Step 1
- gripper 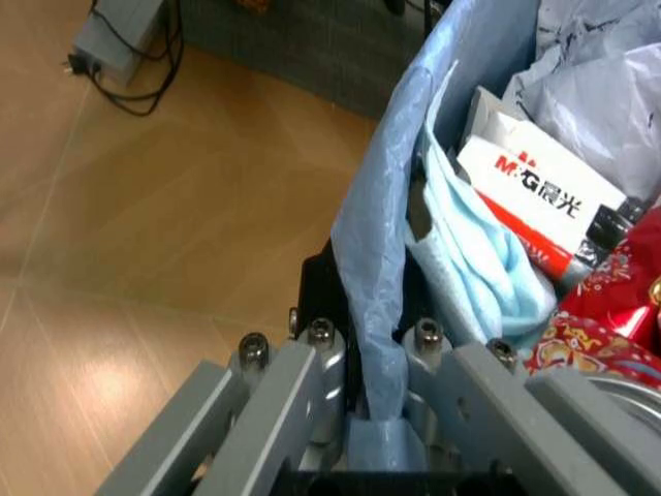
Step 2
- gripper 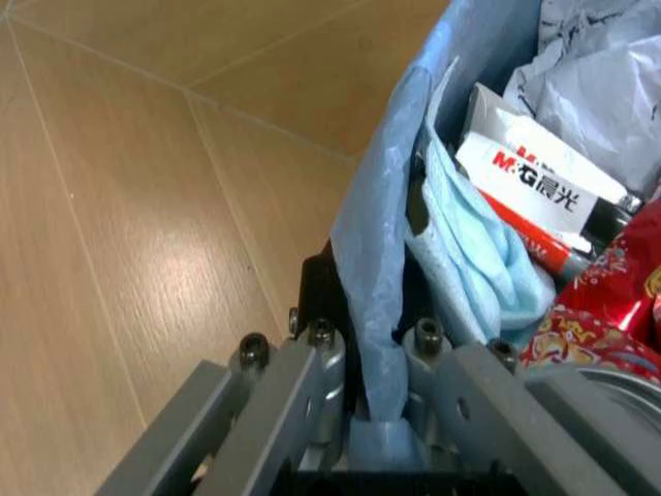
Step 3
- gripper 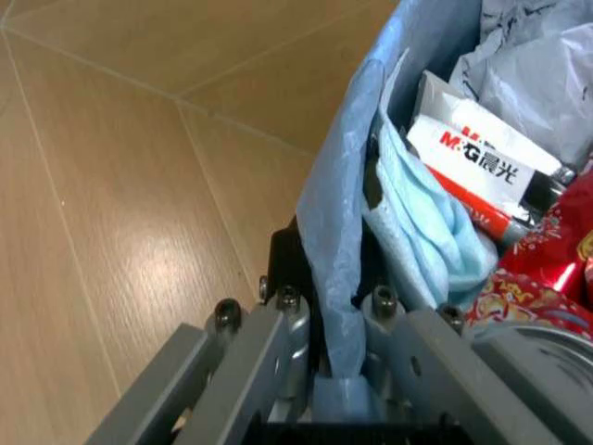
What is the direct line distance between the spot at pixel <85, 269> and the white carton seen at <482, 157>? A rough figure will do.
roughly 335 mm
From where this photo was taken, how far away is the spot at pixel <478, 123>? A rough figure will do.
roughly 133 mm
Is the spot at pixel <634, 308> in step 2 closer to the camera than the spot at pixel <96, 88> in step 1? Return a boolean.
true
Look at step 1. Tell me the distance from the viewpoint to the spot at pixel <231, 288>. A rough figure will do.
roughly 856 mm
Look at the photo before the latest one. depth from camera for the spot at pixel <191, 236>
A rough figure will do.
roughly 351 mm
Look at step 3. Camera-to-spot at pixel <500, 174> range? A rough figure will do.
roughly 130 mm
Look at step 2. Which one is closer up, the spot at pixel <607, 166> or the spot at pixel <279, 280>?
the spot at pixel <607, 166>
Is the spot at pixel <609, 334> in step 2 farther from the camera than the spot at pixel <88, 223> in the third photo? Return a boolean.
false
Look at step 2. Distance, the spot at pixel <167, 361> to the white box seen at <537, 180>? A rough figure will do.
roughly 325 mm
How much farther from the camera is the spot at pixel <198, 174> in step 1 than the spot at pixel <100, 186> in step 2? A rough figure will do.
565 mm
